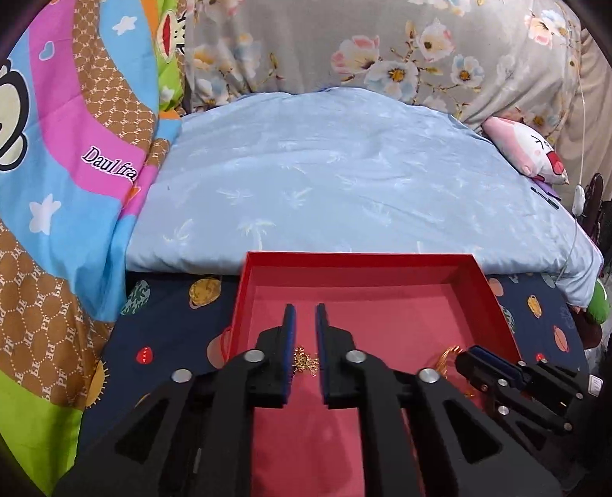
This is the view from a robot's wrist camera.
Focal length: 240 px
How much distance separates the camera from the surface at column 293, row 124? 54.6 cm
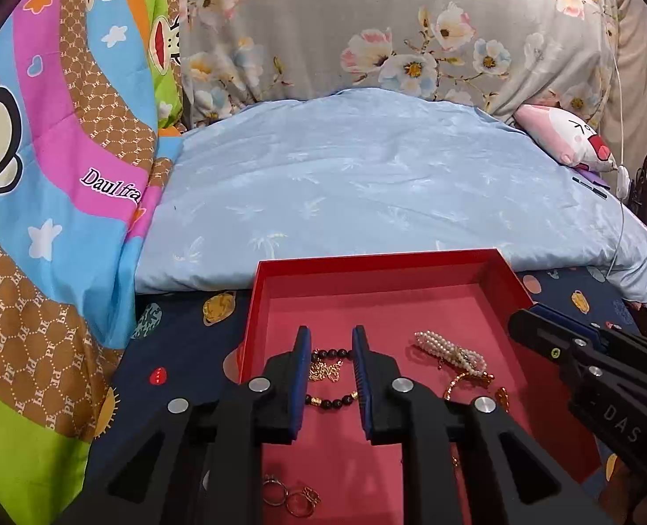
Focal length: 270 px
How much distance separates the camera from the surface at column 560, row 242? 27.7 cm
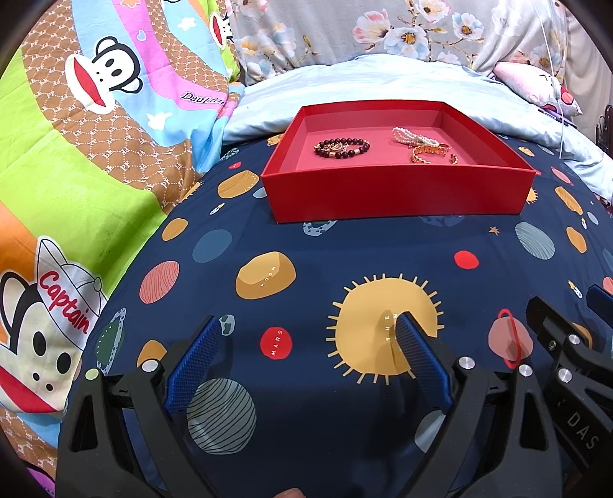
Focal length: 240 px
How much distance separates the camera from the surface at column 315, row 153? 29.5 cm
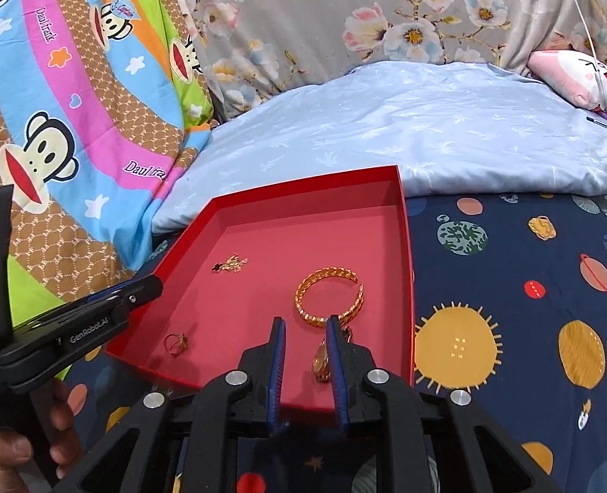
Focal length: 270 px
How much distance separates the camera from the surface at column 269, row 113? 80.0 cm
